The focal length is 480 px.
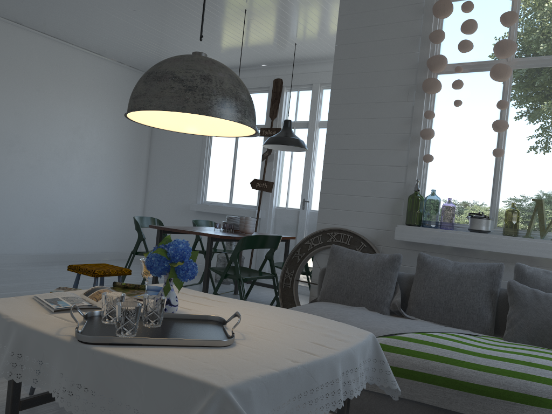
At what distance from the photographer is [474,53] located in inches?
162

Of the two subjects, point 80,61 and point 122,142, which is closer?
point 80,61

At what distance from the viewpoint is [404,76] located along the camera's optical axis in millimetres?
4365

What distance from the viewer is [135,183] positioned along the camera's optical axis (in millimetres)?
9410

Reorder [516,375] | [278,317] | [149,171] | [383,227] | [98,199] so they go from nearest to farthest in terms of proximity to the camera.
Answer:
[278,317], [516,375], [383,227], [98,199], [149,171]

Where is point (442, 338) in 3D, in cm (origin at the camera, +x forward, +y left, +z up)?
(301, -105, -77)

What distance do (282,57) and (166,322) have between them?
6.33 metres

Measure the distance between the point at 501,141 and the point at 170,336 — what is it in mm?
3280

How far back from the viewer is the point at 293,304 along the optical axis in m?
4.69

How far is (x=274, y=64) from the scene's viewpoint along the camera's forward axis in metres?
8.00

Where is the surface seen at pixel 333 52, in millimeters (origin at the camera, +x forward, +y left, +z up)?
(7122, -855, 2431)

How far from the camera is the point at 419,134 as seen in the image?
14.0ft

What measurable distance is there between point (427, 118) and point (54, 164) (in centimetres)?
632

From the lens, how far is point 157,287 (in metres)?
2.63

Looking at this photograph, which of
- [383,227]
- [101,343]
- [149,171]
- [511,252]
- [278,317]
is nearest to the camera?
[101,343]

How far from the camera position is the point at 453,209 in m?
12.1

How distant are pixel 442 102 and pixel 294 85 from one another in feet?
12.9

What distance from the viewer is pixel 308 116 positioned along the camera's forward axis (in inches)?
303

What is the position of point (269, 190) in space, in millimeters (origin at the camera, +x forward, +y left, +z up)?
(7738, 100, 415)

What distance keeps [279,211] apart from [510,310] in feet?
16.3

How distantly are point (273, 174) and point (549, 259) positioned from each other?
4.89 metres

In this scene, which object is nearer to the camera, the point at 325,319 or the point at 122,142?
the point at 325,319

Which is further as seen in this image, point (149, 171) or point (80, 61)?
point (149, 171)
